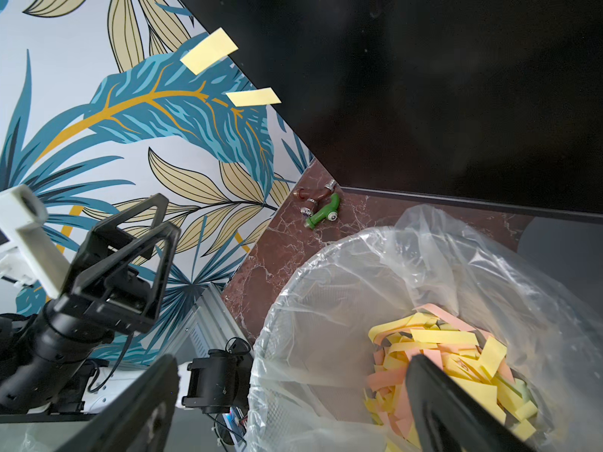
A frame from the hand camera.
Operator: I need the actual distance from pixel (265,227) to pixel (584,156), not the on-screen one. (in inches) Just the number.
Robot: 27.4
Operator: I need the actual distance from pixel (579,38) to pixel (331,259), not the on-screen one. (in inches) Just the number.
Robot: 7.6
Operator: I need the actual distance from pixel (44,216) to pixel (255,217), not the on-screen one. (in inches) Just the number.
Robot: 21.9
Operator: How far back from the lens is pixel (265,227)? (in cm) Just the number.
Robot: 80.2
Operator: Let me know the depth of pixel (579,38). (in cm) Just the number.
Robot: 12.3
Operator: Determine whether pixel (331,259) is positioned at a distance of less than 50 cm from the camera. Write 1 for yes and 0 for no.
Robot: 1
